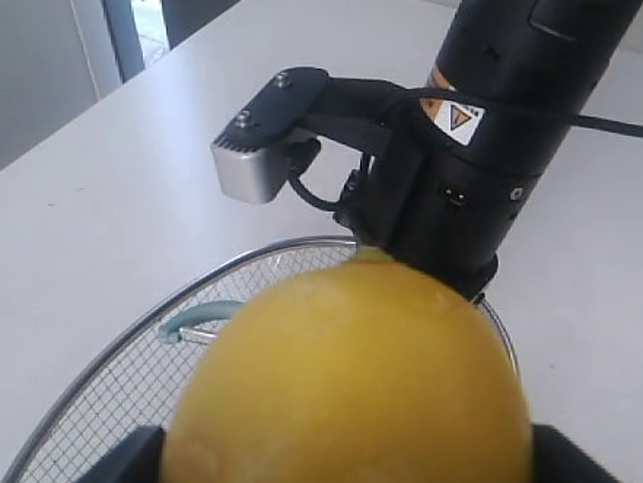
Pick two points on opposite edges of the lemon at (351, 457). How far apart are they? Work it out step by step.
True size ≈ 5.2 cm
Edges: (162, 457), (531, 457)
Apparent size = 531 − 162 = 369 px
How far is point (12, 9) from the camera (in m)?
0.946
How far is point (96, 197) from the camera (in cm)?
56.4
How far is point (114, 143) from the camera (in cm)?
61.6
